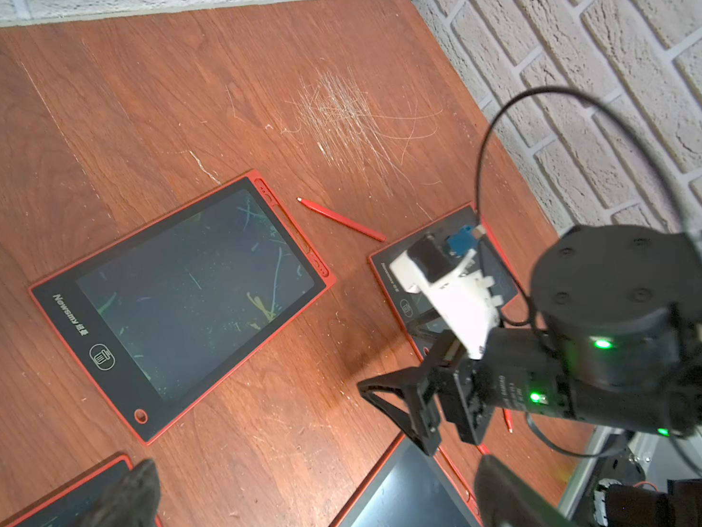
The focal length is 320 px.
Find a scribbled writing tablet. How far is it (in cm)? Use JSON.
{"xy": [185, 295], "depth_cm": 28.4}
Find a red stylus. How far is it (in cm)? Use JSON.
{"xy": [341, 219], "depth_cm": 36.8}
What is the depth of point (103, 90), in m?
0.30
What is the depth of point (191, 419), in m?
0.26
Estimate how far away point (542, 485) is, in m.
0.38
